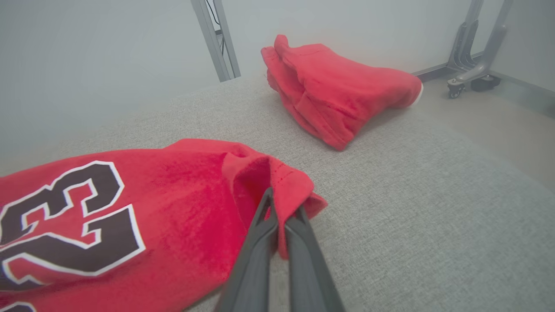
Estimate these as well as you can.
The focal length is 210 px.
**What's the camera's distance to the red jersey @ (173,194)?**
I'd estimate 5.4 inches.

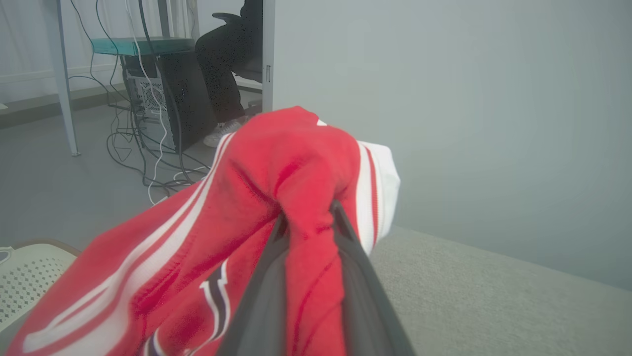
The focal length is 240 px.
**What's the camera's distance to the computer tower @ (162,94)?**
I'd estimate 41.7 inches.

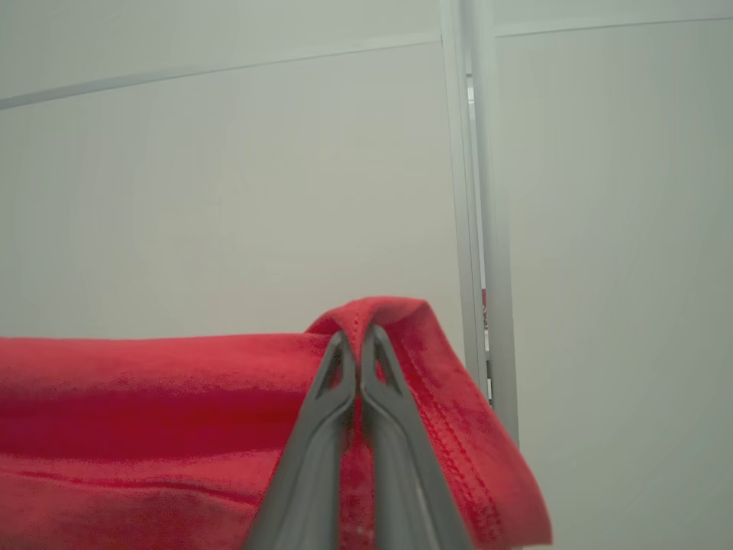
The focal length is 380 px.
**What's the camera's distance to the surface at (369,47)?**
I'd estimate 18.7 inches.

